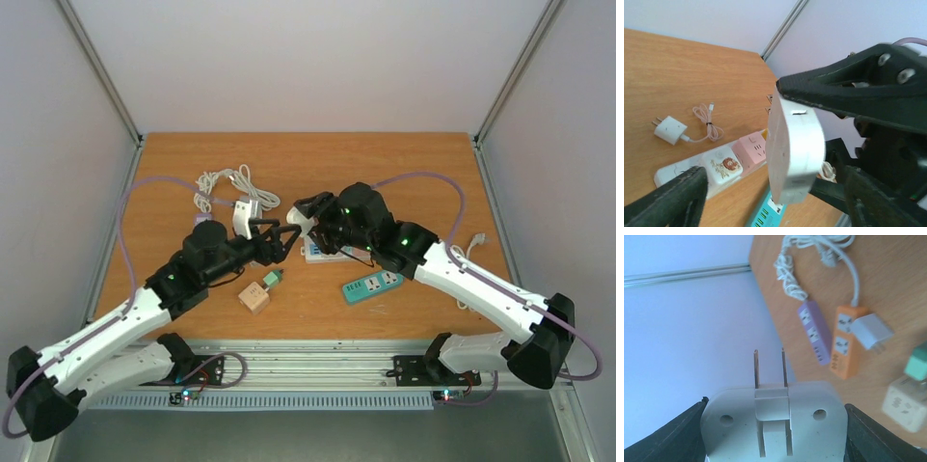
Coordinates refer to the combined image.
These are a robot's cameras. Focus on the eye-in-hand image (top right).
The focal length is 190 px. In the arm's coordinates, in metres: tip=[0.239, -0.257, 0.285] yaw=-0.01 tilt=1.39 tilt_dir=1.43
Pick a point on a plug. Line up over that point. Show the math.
Plug: at (794, 151)
Going straight down, the gripper lands at: (775, 177)
Error right in the picture: about -0.004 m
Error up in the picture: about 0.002 m
Picture right, in the arm's axes = (cos(yaw), sin(yaw)) = (cos(-0.01), sin(-0.01)) = (1.000, -0.010)
Picture up, in the arm's axes = (-sin(yaw), cos(yaw)) = (0.010, 1.000)
Move = error right * picture right + error up * picture up = -0.004 * (1.000, -0.010) + 0.002 * (0.010, 1.000) = (-0.004, 0.002) m
Goal = tip + move = (0.239, -0.257) + (-0.004, 0.002) = (0.235, -0.255) m
Distance to move = sqrt((-0.004)^2 + 0.002^2) = 0.004 m
Already lined up (within 0.02 m)? 0.004 < 0.02, so yes
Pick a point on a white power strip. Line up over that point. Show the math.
White power strip: at (669, 172)
Going straight down, the gripper lands at: (775, 177)
Error right in the picture: about -0.041 m
Error up in the picture: about 0.116 m
Picture right, in the arm's axes = (cos(yaw), sin(yaw)) = (cos(-0.01), sin(-0.01)) = (1.000, -0.010)
Picture up, in the arm's axes = (-sin(yaw), cos(yaw)) = (0.010, 1.000)
Move = error right * picture right + error up * picture up = -0.041 * (1.000, -0.010) + 0.116 * (0.010, 1.000) = (-0.040, 0.116) m
Goal = tip + move = (0.239, -0.257) + (-0.040, 0.116) = (0.199, -0.141) m
Distance to move = sqrt((-0.040)^2 + 0.116^2) = 0.123 m
Already lined up (within 0.02 m)? 0.123 >= 0.02, so no
